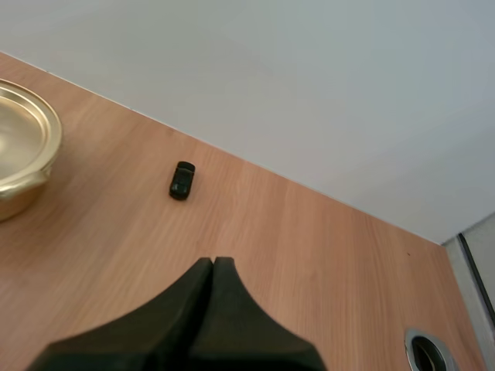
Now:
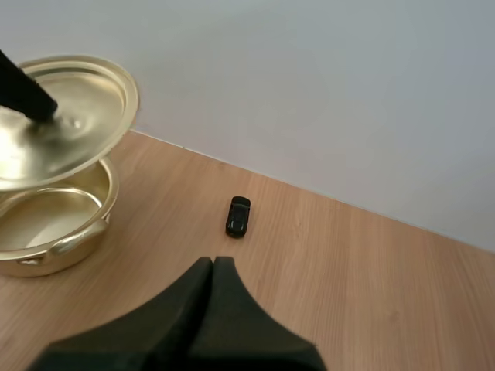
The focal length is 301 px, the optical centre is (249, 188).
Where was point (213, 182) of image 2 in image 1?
[159, 146]
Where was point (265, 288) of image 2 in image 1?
[203, 247]
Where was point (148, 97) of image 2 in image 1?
[95, 51]
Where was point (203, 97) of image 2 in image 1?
[155, 59]
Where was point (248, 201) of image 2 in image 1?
[193, 166]
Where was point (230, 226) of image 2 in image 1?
[174, 189]
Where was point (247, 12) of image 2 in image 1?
out of view
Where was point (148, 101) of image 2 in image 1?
[95, 55]
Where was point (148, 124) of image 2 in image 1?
[94, 80]
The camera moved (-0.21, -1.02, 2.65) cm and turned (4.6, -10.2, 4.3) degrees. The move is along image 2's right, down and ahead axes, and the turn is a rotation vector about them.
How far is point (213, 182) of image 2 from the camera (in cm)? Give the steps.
Match in image 1: (159, 146)
Lens distortion: small
With the camera's turn undone = (159, 146) rotated by (-4.6, 10.2, -4.3) degrees = (214, 176)
Shift in y = 176 - 182 = -6 px, too small to triangulate
Estimated depth ≈ 45.4 cm
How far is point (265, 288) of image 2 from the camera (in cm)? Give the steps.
Match in image 1: (203, 247)
Lens distortion: small
With the camera's turn undone = (203, 247) rotated by (-4.6, 10.2, -4.3) degrees = (262, 273)
Shift in y = 273 - 288 = -15 px
Pixels from centre = 273 - 188 = 85 px
Depth = (focal length × move down - pixels from centre × move ahead) / shift = (301 × (-1.02) - 85 × 2.65) / (-15) = (-307.02 - 225.25) / (-15) = -532.27 / (-15) = 35.5 cm
